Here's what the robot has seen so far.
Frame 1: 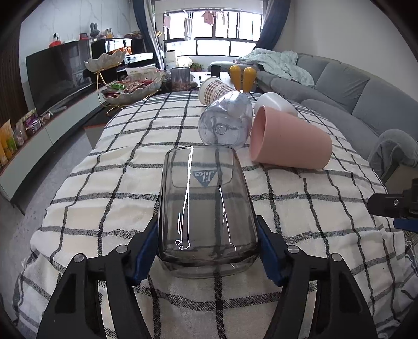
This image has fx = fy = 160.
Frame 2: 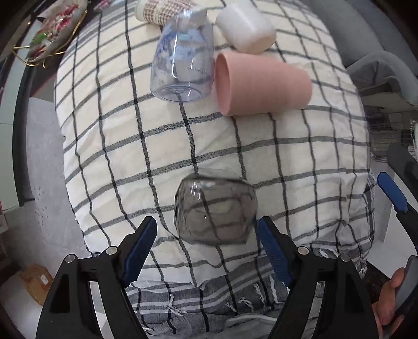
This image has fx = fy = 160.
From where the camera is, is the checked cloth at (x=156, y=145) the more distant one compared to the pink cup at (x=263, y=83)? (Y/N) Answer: Y
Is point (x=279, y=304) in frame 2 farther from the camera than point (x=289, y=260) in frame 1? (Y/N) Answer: Y
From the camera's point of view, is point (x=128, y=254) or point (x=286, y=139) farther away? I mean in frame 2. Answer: point (x=286, y=139)
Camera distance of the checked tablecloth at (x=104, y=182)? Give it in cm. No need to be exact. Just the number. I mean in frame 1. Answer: 18
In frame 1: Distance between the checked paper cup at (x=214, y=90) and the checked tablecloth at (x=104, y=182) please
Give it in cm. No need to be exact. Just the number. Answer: 26
